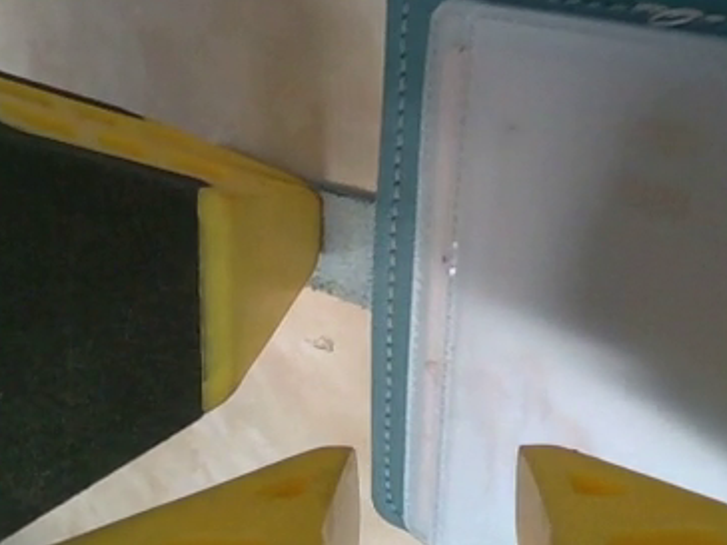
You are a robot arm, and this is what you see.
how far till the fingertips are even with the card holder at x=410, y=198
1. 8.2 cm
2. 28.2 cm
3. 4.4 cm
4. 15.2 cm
3
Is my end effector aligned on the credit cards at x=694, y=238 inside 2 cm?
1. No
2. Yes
1
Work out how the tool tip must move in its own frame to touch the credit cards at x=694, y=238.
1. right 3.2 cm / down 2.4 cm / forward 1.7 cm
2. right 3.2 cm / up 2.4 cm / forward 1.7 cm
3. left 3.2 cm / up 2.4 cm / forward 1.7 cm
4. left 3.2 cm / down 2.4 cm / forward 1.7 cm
2
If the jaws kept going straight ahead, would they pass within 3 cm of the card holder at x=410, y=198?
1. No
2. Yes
2
